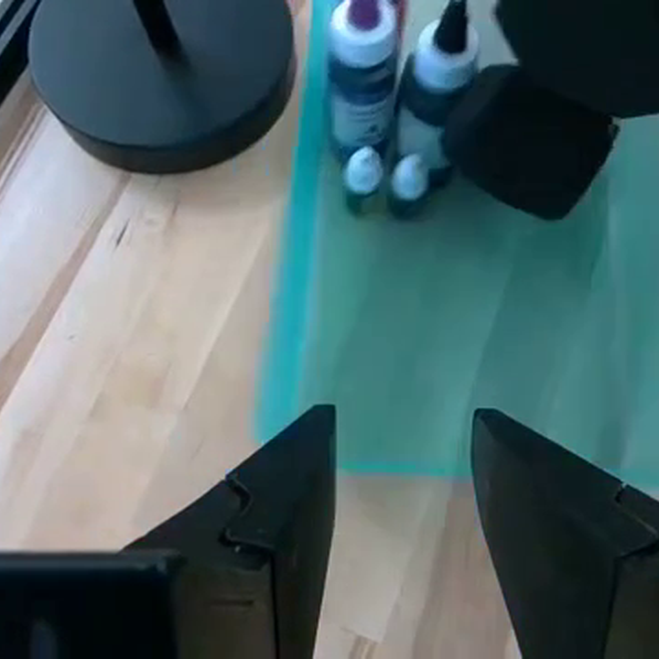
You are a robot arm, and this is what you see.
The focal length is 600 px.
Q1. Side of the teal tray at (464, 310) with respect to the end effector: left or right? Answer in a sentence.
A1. From the hand's current position, the teal tray at (464, 310) is to the right.

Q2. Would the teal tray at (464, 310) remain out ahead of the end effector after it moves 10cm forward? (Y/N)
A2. Y

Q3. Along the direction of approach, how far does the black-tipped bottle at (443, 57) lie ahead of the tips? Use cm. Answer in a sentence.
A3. Counting only the direction the gripper points, the black-tipped bottle at (443, 57) is ahead of the jaw tips by 18.9cm.

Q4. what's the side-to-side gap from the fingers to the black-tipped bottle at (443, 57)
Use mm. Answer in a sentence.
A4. The sideways correction needed to align the end effector with the black-tipped bottle at (443, 57) is 26mm right.

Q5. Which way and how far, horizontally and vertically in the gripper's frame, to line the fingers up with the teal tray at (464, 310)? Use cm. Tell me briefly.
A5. Move the gripper 4.6cm right and 4.3cm down.

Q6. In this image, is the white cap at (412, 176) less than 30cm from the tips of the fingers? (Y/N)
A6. Y

